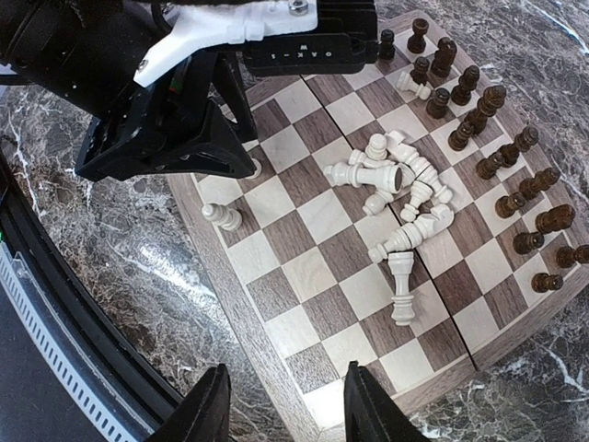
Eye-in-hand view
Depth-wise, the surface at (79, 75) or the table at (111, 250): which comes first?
The surface at (79, 75).
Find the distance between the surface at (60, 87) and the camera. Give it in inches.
About 4.0 in.
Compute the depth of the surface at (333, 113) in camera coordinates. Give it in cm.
About 23.5 cm.
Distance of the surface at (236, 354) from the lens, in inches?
About 9.6 in.
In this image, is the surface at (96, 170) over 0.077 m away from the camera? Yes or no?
Yes.
